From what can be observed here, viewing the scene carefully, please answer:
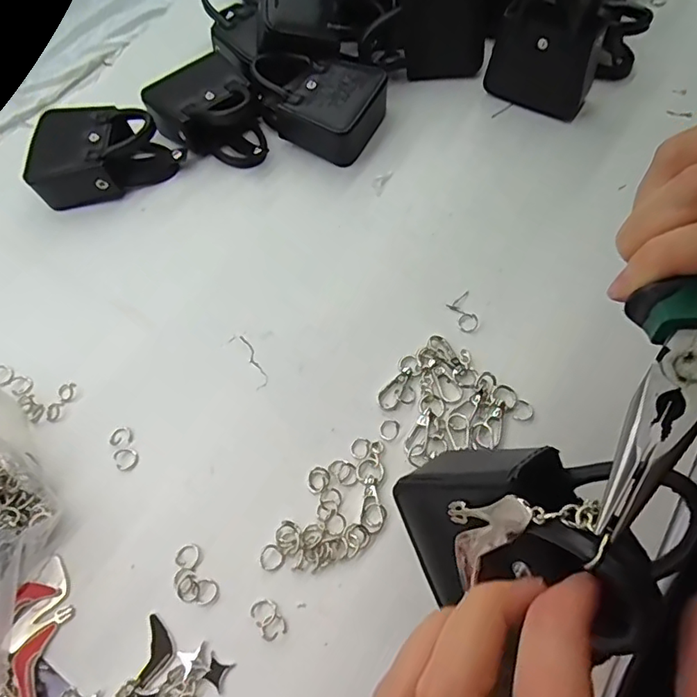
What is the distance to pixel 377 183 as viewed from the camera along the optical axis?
39.6 centimetres

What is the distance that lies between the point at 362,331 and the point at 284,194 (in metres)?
0.133

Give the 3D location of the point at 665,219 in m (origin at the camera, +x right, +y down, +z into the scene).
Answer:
(0.105, -0.043, 0.174)

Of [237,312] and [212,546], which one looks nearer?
[212,546]

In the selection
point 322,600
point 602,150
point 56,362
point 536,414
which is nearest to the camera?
point 322,600

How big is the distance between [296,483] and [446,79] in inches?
13.86

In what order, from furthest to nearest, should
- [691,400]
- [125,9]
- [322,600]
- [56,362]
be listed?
[125,9] → [56,362] → [322,600] → [691,400]

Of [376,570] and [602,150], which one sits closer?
[376,570]

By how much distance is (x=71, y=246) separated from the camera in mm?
395

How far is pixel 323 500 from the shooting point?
28.9 cm

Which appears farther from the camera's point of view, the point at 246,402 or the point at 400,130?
the point at 400,130

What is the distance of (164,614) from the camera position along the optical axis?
10.60 inches

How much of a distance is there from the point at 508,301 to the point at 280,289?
0.151m

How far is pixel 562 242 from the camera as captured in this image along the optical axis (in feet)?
1.200

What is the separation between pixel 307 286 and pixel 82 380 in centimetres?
15.6

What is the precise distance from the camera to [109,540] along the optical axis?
0.949 ft

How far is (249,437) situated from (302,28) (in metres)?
0.308

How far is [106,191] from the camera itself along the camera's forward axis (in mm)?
391

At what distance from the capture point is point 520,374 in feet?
1.027

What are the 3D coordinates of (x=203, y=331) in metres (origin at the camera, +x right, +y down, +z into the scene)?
(-0.096, -0.011, 0.347)

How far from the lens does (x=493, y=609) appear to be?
0.146 meters

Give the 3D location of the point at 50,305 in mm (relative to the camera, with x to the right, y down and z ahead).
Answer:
(-210, -31, 370)

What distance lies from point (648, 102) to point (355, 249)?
0.266 m
